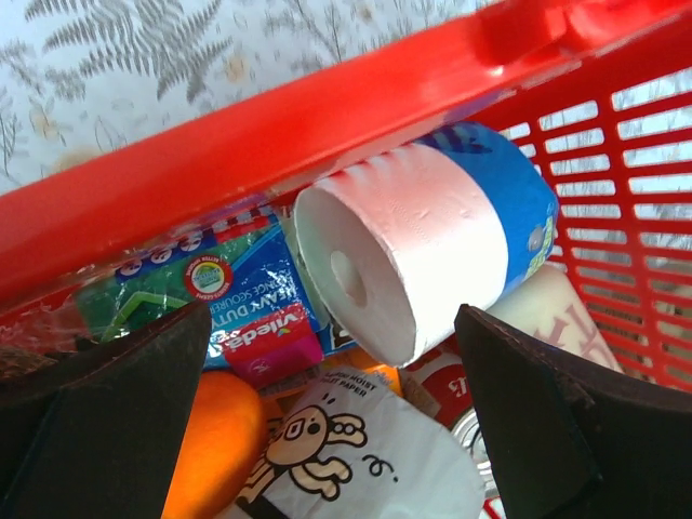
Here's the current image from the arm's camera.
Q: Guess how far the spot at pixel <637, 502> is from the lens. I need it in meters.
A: around 0.064 m
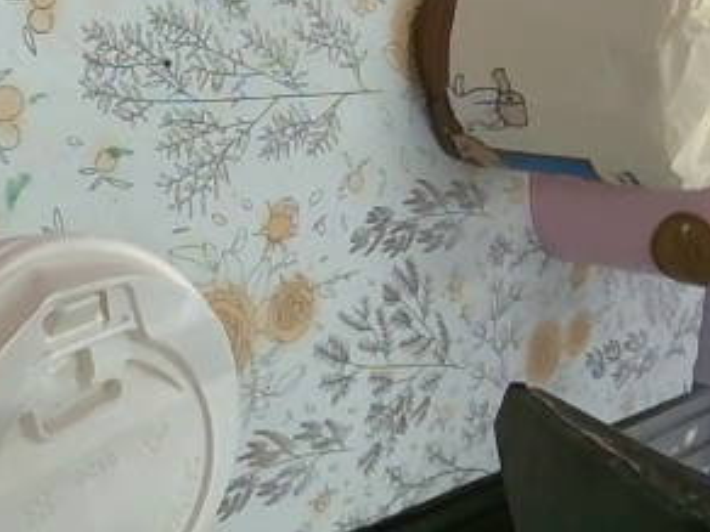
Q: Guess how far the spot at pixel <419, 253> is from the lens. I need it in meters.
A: around 0.467 m
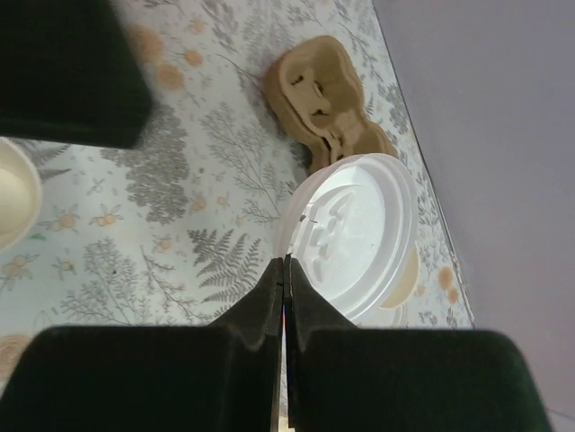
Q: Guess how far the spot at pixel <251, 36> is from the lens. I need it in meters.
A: around 0.437 m
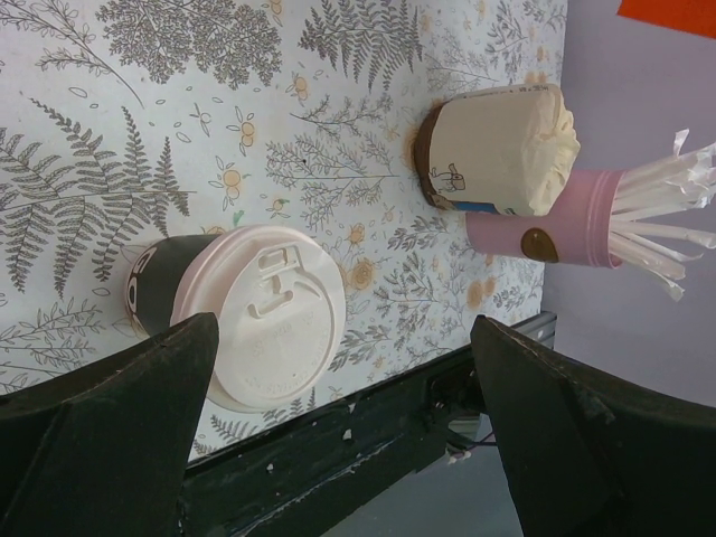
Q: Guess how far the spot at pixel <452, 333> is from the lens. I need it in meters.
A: around 0.541 m
